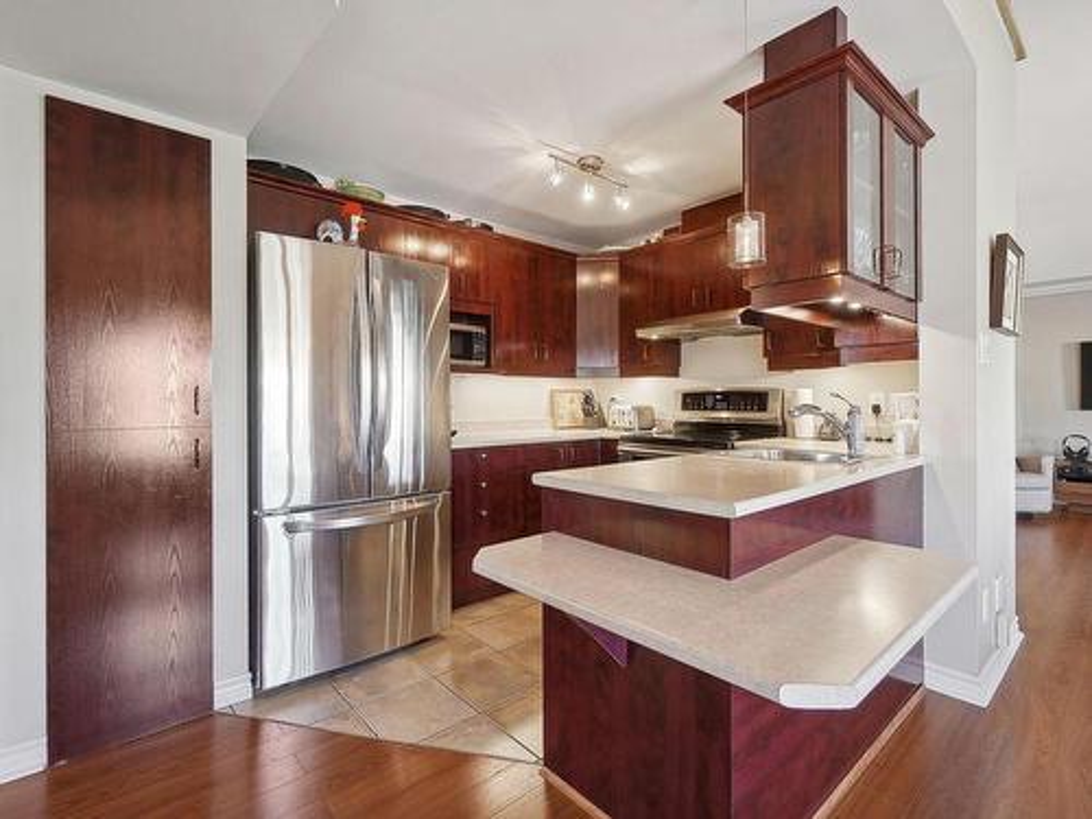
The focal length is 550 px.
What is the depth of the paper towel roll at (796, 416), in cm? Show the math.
Edges: (803, 387), (803, 438)
Real size ≈ 33.3 cm
Size in pixels = 438 − 387 = 51 px
Distance from the camera = focal length × real size / size in pixels = 550 × 33.3 / 51 = 359.1 cm
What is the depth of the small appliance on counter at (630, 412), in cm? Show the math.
Edges: (606, 411), (655, 423)
Real size ≈ 40.0 cm
Size in pixels = √((655 − 606)² + (423 − 411)²) = 50 px
Distance from the camera = focal length × real size / size in pixels = 550 × 40.0 / 50 = 440.0 cm
